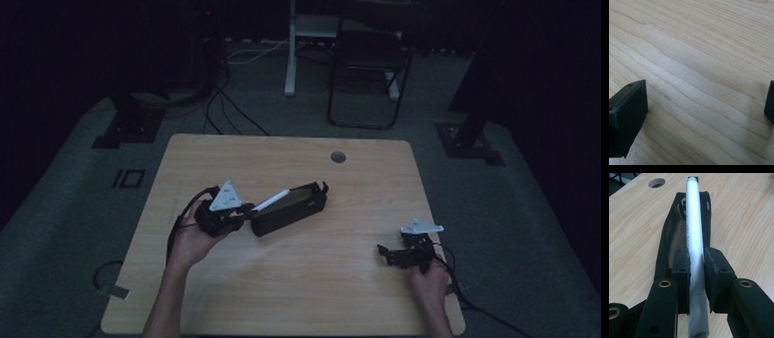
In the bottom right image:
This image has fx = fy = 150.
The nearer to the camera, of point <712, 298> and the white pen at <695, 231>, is point <712, 298>.
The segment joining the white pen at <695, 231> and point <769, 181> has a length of 35.6 centimetres.
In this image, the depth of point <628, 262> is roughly 27.9 centimetres.
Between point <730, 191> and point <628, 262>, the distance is 29.2 centimetres.
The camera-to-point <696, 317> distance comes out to 8.9 centimetres.
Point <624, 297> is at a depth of 24.1 centimetres.
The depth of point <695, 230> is 13.0 centimetres.
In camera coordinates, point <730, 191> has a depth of 37.4 centimetres.
